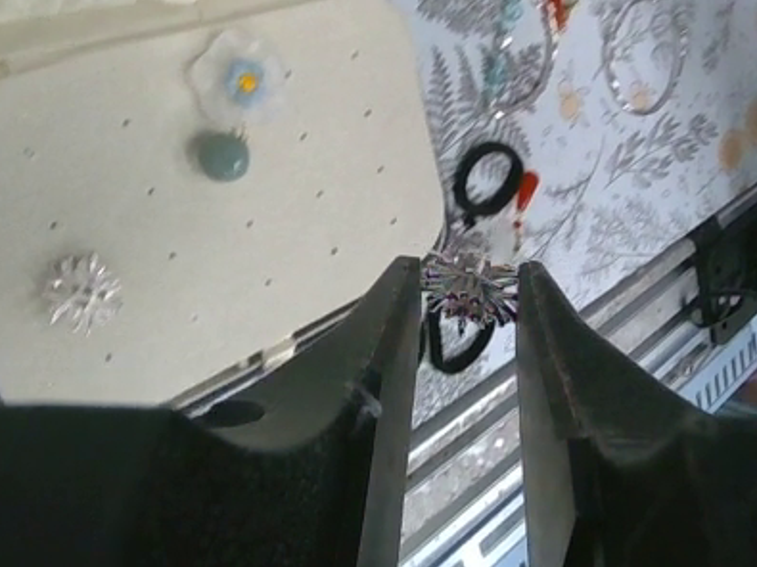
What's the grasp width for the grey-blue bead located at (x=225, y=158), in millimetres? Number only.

14

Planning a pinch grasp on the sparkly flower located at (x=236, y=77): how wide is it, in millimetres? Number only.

26

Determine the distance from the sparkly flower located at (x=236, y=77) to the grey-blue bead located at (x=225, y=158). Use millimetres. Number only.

24

